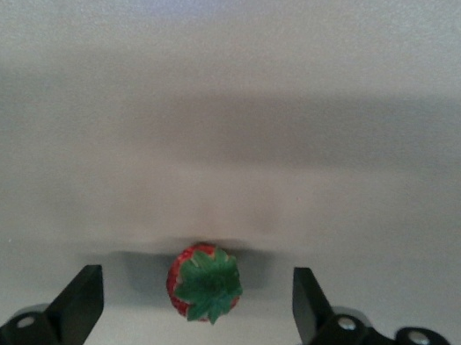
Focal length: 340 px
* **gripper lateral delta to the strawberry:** right 3 mm
